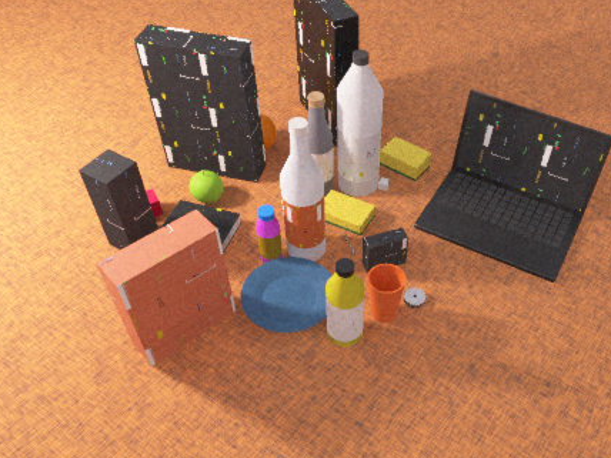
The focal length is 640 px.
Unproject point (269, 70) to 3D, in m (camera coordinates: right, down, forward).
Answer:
(-0.088, -0.408, 1.694)

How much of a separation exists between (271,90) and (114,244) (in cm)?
58.8

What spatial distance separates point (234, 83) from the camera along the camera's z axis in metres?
1.23

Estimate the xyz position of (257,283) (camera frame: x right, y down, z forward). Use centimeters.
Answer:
(-8.6, 10.1, 119.2)

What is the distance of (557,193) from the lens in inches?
50.42

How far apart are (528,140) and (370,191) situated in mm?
345

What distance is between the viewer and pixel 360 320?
3.489 ft

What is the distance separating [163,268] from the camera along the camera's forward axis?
0.98 m

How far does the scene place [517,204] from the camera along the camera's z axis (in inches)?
51.33

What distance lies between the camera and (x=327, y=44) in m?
1.32

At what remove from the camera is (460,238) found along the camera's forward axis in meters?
1.24

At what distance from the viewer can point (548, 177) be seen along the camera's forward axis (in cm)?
127.5

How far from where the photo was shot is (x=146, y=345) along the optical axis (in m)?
1.05

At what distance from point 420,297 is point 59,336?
63.1 cm

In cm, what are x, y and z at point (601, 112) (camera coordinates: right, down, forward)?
(74.5, -29.7, 153.6)

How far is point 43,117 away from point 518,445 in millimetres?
1270

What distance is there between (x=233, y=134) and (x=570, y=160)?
68.0 cm
